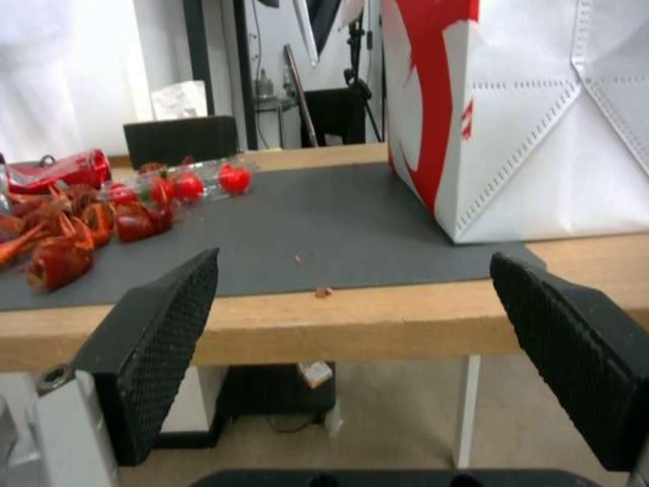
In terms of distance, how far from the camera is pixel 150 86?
2.716ft

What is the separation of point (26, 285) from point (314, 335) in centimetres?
26.2

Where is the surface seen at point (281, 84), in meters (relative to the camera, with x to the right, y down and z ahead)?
(-0.380, -1.034, 2.802)

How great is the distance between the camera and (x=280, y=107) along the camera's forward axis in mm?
1883

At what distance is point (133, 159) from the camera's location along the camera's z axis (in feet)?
2.474

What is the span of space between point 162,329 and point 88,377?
0.018m

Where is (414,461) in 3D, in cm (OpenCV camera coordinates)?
(28.7, 52.8, 106.6)

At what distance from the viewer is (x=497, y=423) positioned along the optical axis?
44.36 inches

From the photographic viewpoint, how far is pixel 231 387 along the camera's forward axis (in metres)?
1.260

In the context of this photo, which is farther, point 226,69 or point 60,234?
point 226,69

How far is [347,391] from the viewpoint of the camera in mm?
1325

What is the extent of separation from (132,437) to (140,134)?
80.1 cm

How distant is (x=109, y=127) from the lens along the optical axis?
81.8 centimetres

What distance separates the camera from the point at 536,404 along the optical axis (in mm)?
1183

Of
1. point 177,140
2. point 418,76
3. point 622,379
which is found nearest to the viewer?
point 622,379

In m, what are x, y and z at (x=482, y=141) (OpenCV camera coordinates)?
(0.121, -0.061, 0.253)

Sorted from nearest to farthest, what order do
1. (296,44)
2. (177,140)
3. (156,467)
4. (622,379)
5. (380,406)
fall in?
(622,379), (177,140), (156,467), (380,406), (296,44)

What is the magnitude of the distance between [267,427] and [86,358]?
4.055 feet

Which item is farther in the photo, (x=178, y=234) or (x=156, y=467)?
(x=156, y=467)

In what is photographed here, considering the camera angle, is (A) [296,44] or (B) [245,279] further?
(A) [296,44]

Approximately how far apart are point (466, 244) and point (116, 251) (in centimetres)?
33.5

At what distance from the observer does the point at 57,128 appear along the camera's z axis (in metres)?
0.855

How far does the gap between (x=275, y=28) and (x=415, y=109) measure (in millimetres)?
2747
